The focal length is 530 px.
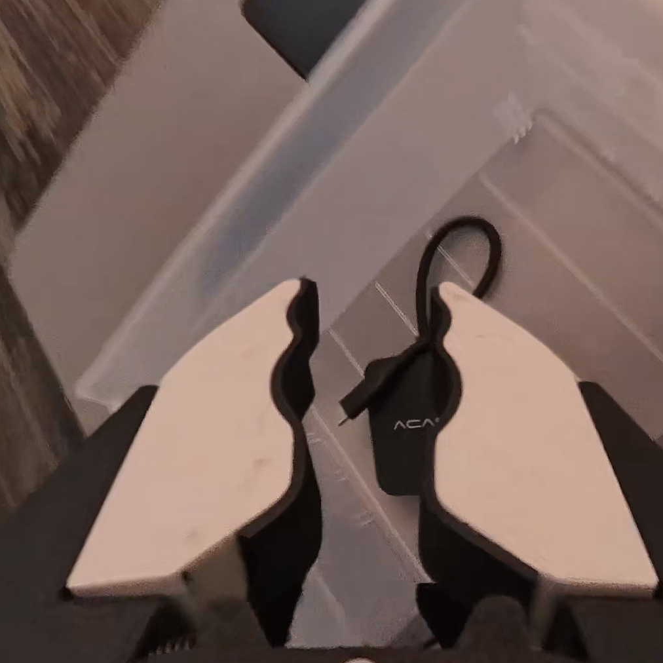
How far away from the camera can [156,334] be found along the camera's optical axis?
0.690 ft

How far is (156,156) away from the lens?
352mm

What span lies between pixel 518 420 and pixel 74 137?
1.903 metres

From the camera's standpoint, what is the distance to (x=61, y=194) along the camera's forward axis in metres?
0.407

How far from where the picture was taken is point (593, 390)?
8.8 cm

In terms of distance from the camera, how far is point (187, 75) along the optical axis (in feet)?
1.114

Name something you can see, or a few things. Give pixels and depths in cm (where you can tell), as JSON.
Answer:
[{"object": "clear plastic bin", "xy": [359, 77]}, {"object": "short thin cable", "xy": [497, 254]}, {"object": "small black box", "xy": [404, 441], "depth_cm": 23.0}]

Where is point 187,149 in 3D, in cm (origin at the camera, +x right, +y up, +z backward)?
(-8.7, 11.4, -33.6)

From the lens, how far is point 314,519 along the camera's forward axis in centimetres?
8.2

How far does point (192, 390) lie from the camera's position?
9.5cm

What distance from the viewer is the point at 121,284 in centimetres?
36.5

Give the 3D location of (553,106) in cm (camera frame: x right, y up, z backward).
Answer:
(9.3, 9.3, -21.0)

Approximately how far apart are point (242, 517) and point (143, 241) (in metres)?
0.315

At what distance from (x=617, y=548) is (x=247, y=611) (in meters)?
0.046
